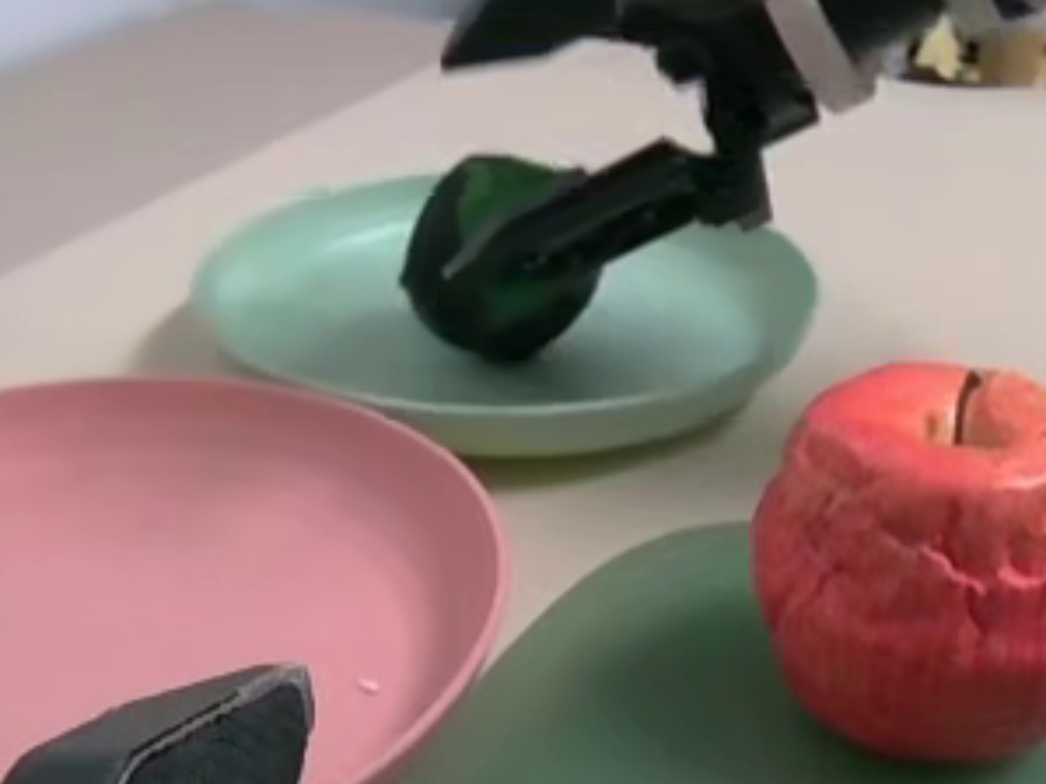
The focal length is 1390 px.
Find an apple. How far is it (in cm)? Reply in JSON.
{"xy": [949, 544], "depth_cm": 24.1}
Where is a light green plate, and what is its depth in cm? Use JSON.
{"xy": [701, 316], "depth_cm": 45.8}
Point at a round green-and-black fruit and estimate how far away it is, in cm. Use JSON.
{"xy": [505, 323], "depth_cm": 40.6}
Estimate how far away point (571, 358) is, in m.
0.430
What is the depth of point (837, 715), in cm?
26.2
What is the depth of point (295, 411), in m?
0.355
